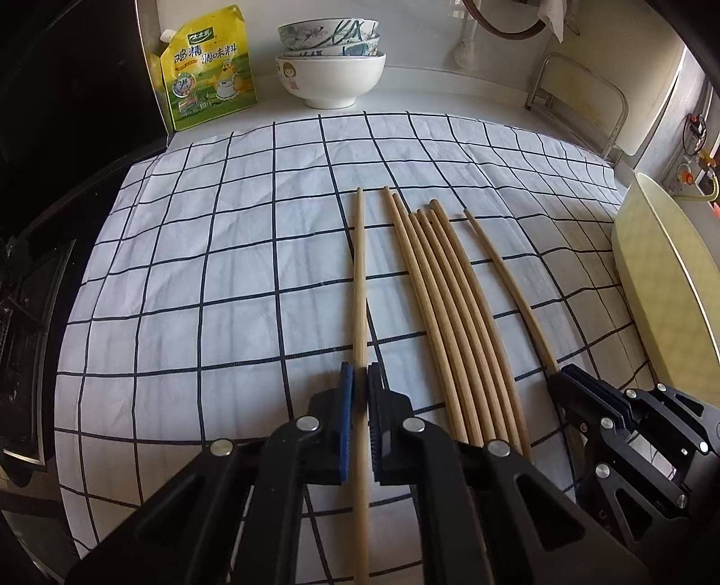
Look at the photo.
how far pixel (355,295) from pixel (218,441)
Use mm.
Answer:
101
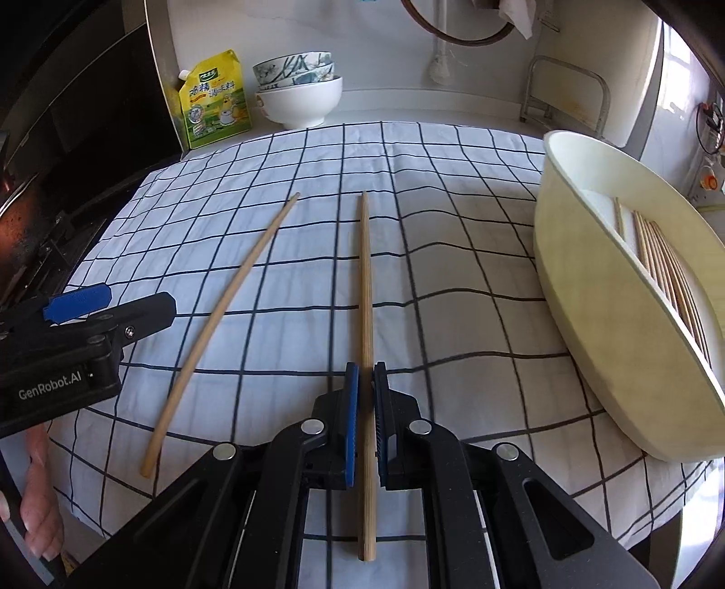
how far pixel (226,450) from pixel (479,301)
Use mm.
Answer:
137
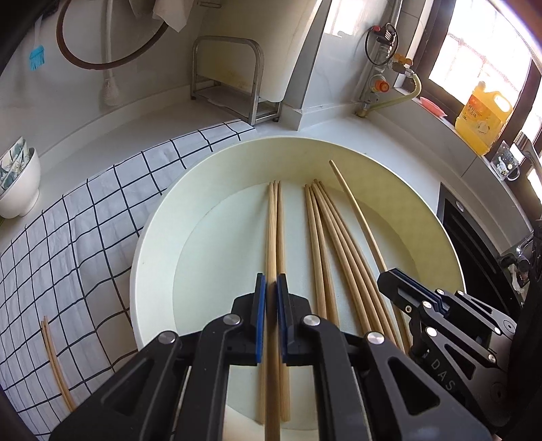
how far pixel (302,398) from pixel (379,158)
Use mm.
Answer:
435
